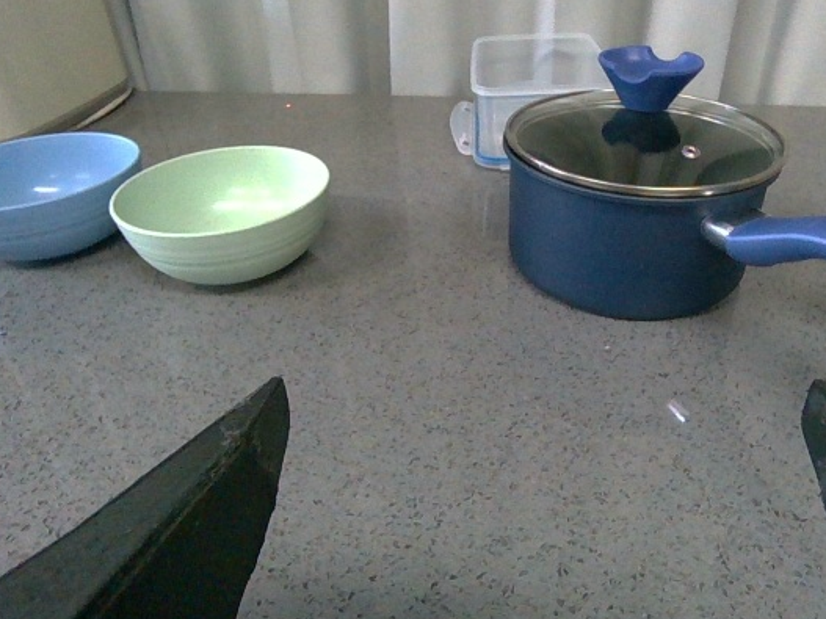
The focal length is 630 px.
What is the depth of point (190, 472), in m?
0.076
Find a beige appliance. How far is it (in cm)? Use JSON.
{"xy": [55, 74], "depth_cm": 63.2}
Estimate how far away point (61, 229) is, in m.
0.408
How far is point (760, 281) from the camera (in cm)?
41.3
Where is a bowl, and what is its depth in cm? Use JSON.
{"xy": [217, 215], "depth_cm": 46.4}
